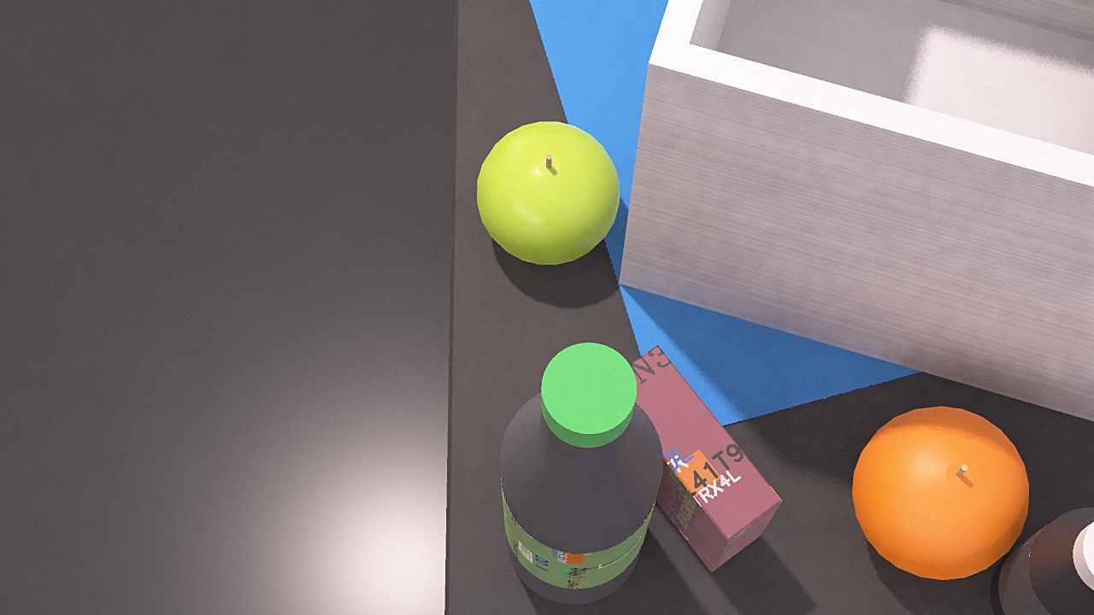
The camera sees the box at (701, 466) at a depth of 689 millimeters.
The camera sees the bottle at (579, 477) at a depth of 578 millimeters.
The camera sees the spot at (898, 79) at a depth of 821 millimeters.
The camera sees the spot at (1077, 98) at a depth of 818 millimeters.
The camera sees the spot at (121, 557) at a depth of 1530 millimeters.
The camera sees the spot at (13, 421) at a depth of 1571 millimeters.
